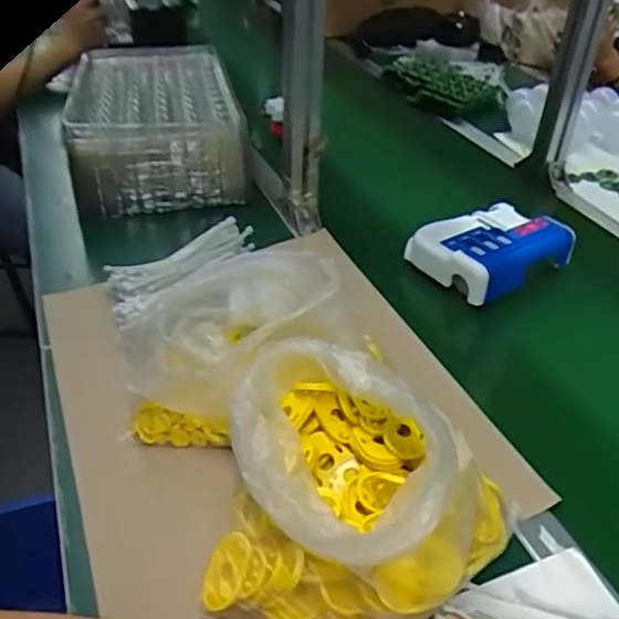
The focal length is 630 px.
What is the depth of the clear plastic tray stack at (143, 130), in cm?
99.0
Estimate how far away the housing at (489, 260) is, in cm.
81.4
